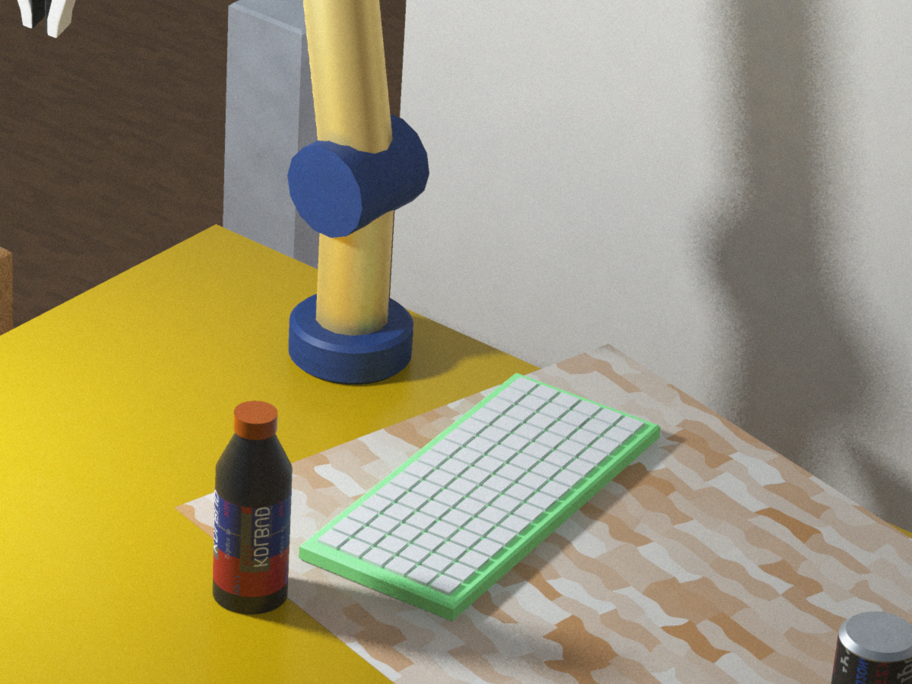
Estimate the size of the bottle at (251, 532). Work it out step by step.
Real span ≈ 15.6 cm
Endpoints: (249, 614), (256, 400)
Span in pixels = √((256 - 249)² + (614 - 400)²) = 214 px
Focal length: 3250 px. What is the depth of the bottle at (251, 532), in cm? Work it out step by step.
Depth = focal length × real span / span in pixels = 3250 × 15.6 / 214 = 236.9 cm
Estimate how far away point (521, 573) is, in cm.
233.4
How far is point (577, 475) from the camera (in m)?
2.419
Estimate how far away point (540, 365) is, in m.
2.953
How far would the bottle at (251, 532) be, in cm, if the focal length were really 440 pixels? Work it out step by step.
Depth = focal length × real span / span in pixels = 440 × 15.6 / 214 = 32.1 cm
